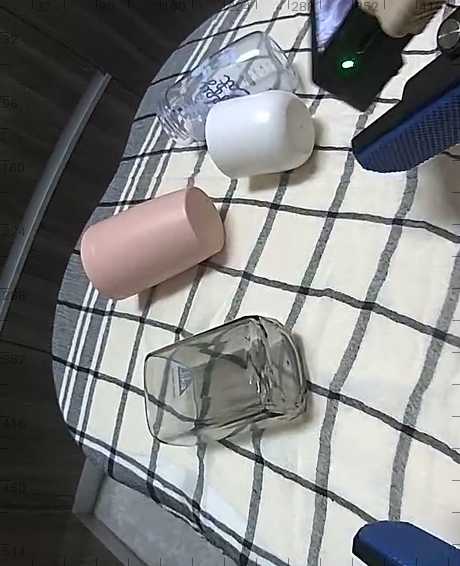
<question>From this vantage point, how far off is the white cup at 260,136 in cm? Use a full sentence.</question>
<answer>Looking through the camera, the white cup at 260,136 is about 31.5 cm away.</answer>
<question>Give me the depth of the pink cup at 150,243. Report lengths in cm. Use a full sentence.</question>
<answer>The depth of the pink cup at 150,243 is 34.6 cm.</answer>
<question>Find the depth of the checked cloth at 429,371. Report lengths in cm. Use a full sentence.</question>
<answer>The checked cloth at 429,371 has a depth from the camera of 23.6 cm.</answer>
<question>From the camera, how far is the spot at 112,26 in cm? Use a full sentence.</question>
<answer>The distance from the camera to the spot at 112,26 is 84.0 cm.</answer>
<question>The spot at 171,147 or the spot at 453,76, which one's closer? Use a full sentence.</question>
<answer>Measured from the camera, the closer of the spot at 453,76 and the spot at 171,147 is the spot at 453,76.</answer>
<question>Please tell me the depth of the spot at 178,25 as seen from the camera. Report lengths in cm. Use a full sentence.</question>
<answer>Seen from the camera, the spot at 178,25 lies at a depth of 95.9 cm.</answer>
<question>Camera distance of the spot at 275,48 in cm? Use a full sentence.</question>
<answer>The scene depth at the spot at 275,48 is 36.2 cm.</answer>
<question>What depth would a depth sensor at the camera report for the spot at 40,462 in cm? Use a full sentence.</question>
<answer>The depth of the spot at 40,462 is 88.8 cm.</answer>
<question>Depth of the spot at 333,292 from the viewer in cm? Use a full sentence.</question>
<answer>In this image, the depth of the spot at 333,292 is roughly 29.5 cm.</answer>
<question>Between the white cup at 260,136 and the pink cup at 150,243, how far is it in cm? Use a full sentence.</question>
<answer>The pink cup at 150,243 and the white cup at 260,136 are 11.8 cm apart.</answer>
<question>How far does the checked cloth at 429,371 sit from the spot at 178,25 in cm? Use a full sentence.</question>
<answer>The real-world distance between the spot at 178,25 and the checked cloth at 429,371 is approximately 102.7 cm.</answer>
